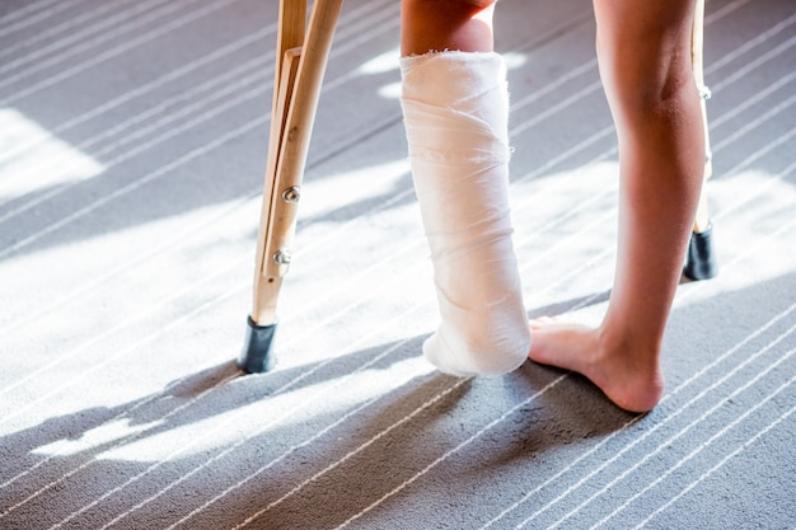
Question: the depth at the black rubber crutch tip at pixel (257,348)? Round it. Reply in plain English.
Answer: Approximately 5 ft.

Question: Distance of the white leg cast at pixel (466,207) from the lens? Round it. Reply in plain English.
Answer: Somewhere near 4 ft.

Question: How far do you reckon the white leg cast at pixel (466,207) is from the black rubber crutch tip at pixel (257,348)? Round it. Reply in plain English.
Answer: Somewhere around 1 ft.

